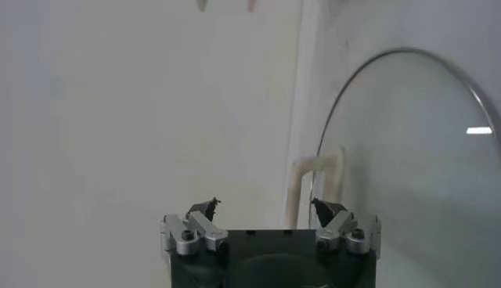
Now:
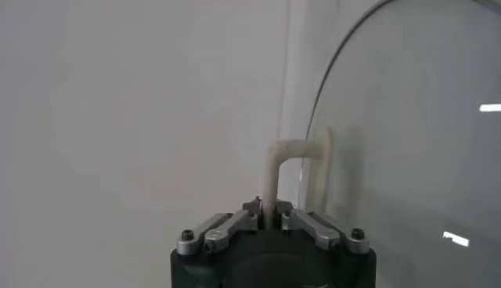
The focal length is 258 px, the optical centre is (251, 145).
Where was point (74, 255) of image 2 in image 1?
[95, 258]
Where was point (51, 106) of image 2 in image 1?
[83, 119]
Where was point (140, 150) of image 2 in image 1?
[160, 162]
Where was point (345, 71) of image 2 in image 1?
[352, 102]
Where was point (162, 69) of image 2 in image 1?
[183, 88]
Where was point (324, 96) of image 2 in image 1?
[333, 120]
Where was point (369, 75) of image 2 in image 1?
[372, 108]
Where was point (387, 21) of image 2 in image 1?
[386, 68]
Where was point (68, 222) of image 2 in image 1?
[92, 227]
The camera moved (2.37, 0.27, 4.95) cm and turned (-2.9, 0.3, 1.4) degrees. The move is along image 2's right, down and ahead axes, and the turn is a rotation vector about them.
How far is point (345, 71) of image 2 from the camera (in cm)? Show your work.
In image 1: (352, 102)
Lens distortion: small
With the camera's turn undone = (352, 102) rotated by (2.9, -0.3, -1.4) degrees = (350, 86)
Parallax in y = 86 - 71 = 15 px
Pixels from centre = 86 - 145 = -59 px
Depth = (focal length · move down - pixels from centre · move ahead) / parallax = (258 · 0.27 - (-59) · 4.95) / 15 = (69.66 - (-292.05)) / 15 = 361.71 / 15 = 24.1 cm
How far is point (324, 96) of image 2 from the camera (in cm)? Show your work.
In image 1: (333, 120)
Lens distortion: small
With the camera's turn undone = (333, 120) rotated by (2.9, -0.3, -1.4) degrees = (331, 105)
Parallax in y = 105 - 96 = 9 px, too small to triangulate
Depth by eye ≈ 29.1 cm
